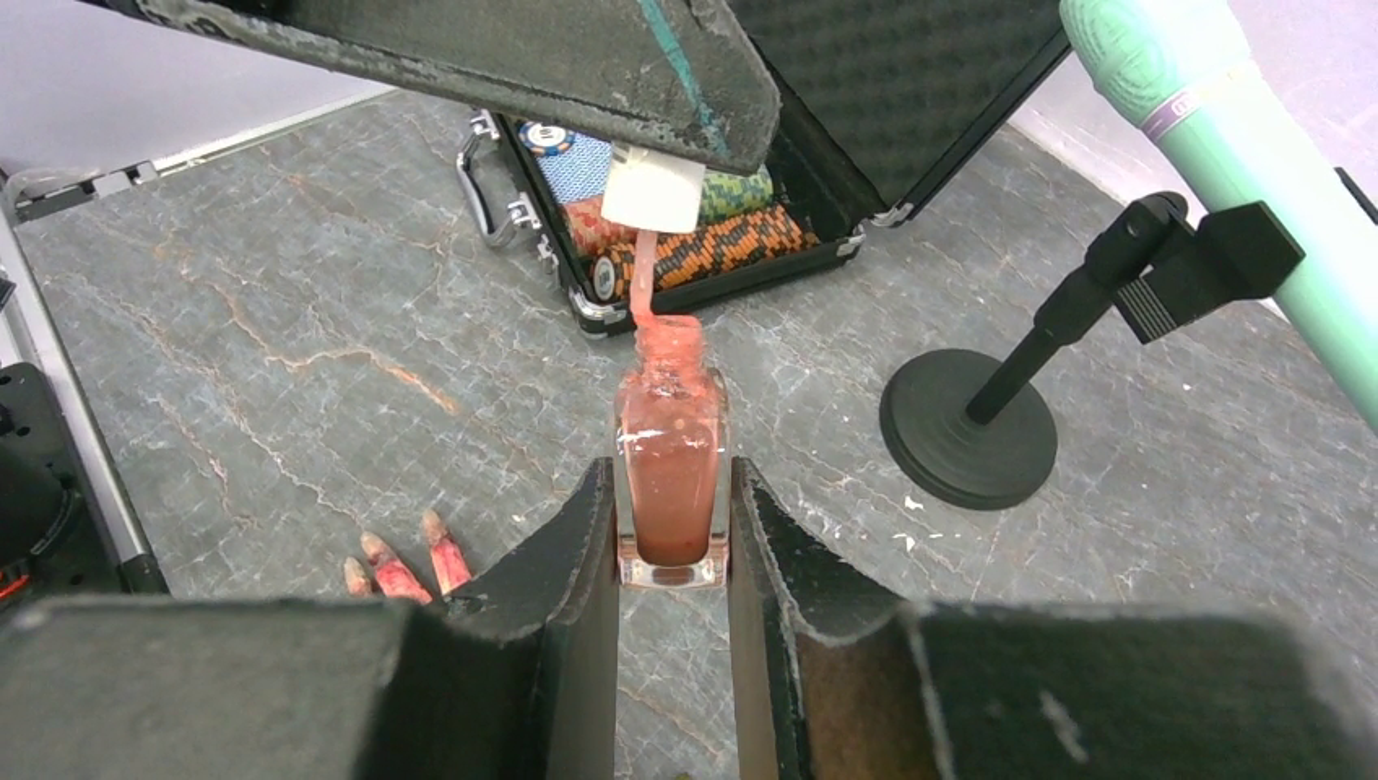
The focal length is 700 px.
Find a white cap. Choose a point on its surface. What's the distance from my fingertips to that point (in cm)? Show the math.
Where the fingertips would meet: pixel (678, 471), depth ≈ 15.0 cm
White cap: pixel (652, 194), depth ≈ 11.2 cm
Ahead = object depth − fingertip depth = 11.2 − 15.0 = -3.8 cm
Right of the fingertips ≈ -0.4 cm
Down from the fingertips ≈ -4.8 cm
Distance = √(ahead² + right² + down²) = √((-3.8)² + (-0.4)² + (-4.8)²) = 6.1 cm
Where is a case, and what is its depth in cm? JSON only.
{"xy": [905, 77], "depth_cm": 47.7}
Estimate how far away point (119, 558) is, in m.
0.36
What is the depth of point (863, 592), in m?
0.08
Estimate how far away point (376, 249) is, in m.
0.48
